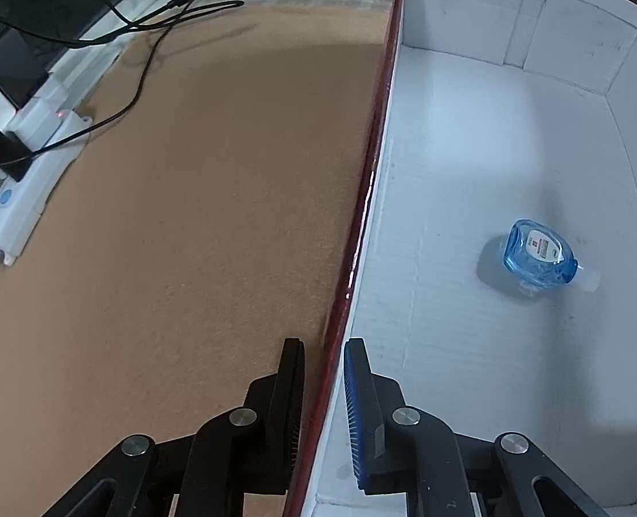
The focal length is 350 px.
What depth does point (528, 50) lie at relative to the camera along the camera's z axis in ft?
0.664

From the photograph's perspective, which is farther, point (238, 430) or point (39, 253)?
point (39, 253)

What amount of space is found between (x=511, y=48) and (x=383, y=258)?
0.671ft

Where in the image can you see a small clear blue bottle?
(540, 257)

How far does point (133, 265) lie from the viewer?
187 millimetres

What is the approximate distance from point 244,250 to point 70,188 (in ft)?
0.540

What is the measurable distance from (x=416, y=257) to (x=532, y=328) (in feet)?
0.233

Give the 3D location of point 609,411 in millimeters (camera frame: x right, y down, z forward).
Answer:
(154, 82, 126)

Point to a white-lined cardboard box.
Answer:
(634, 222)

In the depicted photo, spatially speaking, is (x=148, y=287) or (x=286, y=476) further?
(x=148, y=287)

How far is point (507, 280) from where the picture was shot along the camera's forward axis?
161 millimetres

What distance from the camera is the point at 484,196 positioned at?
180 millimetres

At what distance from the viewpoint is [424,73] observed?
0.221 meters

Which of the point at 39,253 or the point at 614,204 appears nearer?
the point at 614,204

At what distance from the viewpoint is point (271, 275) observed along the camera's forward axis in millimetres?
176

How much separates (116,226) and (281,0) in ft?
0.911

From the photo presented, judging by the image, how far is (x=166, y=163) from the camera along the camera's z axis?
0.213m

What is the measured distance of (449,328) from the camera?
15.5 cm

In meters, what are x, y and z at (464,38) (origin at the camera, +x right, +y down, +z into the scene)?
(0.111, -0.169, 0.215)
